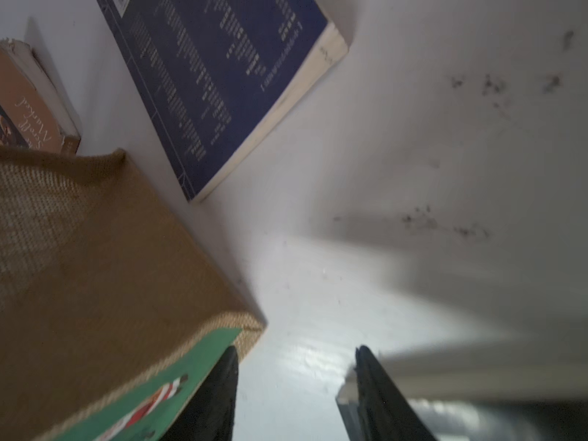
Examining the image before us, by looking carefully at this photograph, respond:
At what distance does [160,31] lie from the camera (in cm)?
16.6

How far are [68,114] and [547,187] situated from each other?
1.245 ft

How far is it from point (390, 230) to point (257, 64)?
0.101 meters

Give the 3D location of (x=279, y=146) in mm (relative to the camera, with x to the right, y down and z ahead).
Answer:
(-8, -40, 141)

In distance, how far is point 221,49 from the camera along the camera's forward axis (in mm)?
137

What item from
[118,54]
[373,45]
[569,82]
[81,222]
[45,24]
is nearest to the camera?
[569,82]

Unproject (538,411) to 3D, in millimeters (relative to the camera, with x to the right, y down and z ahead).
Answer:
(82, 60, 82)

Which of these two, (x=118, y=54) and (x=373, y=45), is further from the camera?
(x=118, y=54)

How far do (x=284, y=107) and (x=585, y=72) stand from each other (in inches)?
4.49

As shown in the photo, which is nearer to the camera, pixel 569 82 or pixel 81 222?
pixel 569 82

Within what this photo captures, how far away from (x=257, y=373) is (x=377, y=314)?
0.303 ft

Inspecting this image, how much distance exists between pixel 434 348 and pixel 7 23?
1.820ft

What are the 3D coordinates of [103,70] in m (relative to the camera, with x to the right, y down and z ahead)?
(-0.169, -0.125, 0.220)

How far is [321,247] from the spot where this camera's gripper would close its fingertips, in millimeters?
54

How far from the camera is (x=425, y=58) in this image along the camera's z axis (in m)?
0.102

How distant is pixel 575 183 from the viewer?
0.084 meters

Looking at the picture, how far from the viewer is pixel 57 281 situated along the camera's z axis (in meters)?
0.145

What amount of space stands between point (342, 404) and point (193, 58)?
0.651 feet

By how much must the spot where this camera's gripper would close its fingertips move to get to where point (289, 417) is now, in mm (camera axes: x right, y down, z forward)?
(-5, 65, 59)

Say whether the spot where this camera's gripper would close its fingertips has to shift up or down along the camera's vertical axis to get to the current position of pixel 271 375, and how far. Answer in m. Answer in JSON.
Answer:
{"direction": "down", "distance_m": 0.043}

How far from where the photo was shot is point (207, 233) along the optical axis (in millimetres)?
176

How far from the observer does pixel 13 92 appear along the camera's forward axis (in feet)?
0.873

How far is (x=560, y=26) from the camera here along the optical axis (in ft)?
0.270

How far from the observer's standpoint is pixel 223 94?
0.142 m

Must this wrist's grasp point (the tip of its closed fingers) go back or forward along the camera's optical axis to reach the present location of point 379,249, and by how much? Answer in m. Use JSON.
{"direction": "forward", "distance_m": 0.024}

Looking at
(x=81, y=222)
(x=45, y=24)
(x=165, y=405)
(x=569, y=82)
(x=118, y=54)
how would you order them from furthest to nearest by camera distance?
(x=45, y=24), (x=118, y=54), (x=81, y=222), (x=165, y=405), (x=569, y=82)

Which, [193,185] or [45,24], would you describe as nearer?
[193,185]
